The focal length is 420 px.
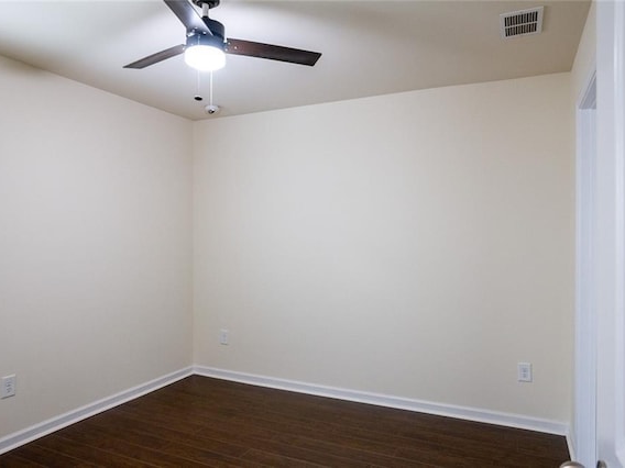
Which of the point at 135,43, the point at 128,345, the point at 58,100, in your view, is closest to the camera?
the point at 135,43

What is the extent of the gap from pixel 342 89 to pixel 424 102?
25.5 inches

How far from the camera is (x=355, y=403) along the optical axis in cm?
348

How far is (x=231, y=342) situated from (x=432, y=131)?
8.66 feet

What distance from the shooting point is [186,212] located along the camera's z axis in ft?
13.6

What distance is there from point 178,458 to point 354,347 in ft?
5.22

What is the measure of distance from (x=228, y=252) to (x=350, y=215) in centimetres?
129

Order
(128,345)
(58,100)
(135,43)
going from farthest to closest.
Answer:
(128,345), (58,100), (135,43)

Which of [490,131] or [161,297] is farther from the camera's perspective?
[161,297]

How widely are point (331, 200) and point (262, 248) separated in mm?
815

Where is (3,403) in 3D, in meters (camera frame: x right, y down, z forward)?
(-1.96, 1.08, 2.65)

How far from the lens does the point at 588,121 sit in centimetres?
244

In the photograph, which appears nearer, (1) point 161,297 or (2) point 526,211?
(2) point 526,211

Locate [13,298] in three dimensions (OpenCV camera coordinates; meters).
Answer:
(-1.95, 0.42, 2.71)

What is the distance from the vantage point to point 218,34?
1.86 m

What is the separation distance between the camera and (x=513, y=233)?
3.08m

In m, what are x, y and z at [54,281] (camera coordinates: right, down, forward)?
(-1.83, 0.34, 2.97)

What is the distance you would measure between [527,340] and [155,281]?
3081 mm

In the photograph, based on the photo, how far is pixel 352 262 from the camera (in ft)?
11.7

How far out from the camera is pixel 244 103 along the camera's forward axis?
3.66 meters

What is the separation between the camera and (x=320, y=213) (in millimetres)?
3691

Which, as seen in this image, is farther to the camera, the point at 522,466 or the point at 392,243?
the point at 392,243

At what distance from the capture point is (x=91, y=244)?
3.24m
